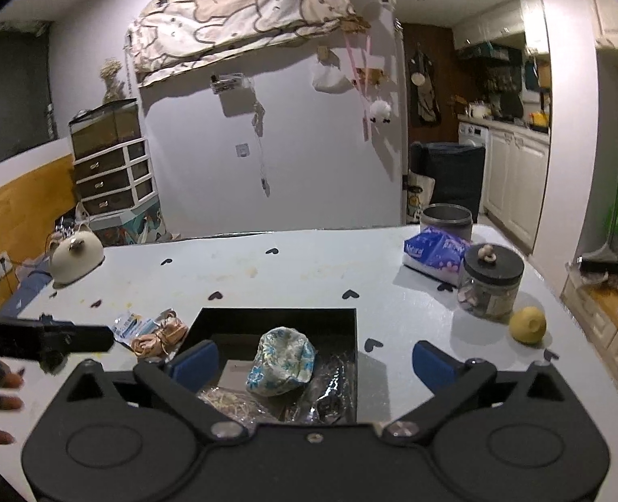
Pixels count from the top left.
[request] Locate a lemon and estimate the distance from the camera (mm). It may not be in the frame, in which case answer "N/A".
[reply] [528, 326], 313 millimetres
[request] How far is the point at [495, 78] from me, looking through this camera? Roughly is fine. Use a full sentence.
[reply] The point at [495, 78] lies at roughly 2360 millimetres from the camera.
[request] Is a black box visible?
[reply] Yep
